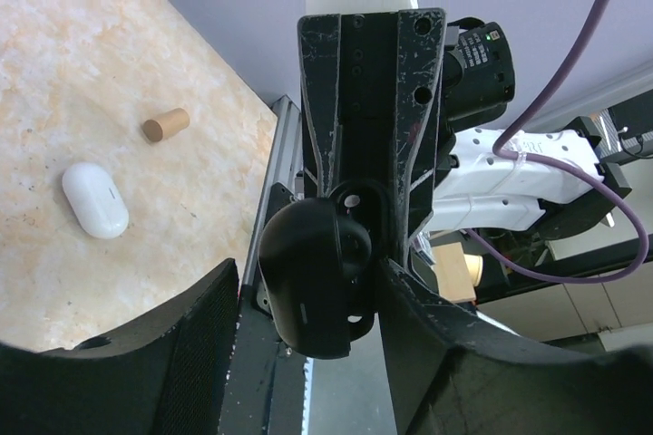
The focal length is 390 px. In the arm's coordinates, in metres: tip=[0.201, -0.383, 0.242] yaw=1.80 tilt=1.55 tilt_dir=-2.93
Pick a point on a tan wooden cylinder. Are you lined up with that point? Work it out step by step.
Tan wooden cylinder: pixel (169, 122)
Spot straight below the gripper: (55, 380)
Error right in the image ~ 0.004 m
Error up in the image ~ 0.258 m
Image right, in the arm's axes = (cos(yaw), sin(yaw)) = (cos(1.80), sin(1.80)) = (-0.227, 0.974)
Image up, in the arm's axes = (-sin(yaw), cos(yaw)) = (-0.974, -0.227)
Move = error right * image right + error up * image up = 0.004 * (-0.227, 0.974) + 0.258 * (-0.974, -0.227) = (-0.252, -0.055) m
Goal = tip + move = (0.201, -0.383) + (-0.252, -0.055) = (-0.051, -0.438) m
Distance to move = sqrt((-0.252)**2 + (-0.055)**2) = 0.258 m
Lined up (within 0.02 m)? 0.258 >= 0.02, so no
